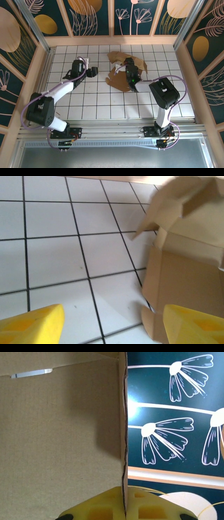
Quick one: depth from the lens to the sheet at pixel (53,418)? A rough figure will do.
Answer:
about 13 centimetres
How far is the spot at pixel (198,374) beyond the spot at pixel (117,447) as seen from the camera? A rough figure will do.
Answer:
about 23 centimetres
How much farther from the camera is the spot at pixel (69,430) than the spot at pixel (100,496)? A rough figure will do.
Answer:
about 4 centimetres
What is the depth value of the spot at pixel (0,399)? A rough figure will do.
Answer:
about 14 centimetres
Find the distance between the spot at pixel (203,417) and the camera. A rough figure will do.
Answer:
about 38 centimetres
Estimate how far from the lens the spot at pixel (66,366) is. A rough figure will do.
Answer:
about 13 centimetres
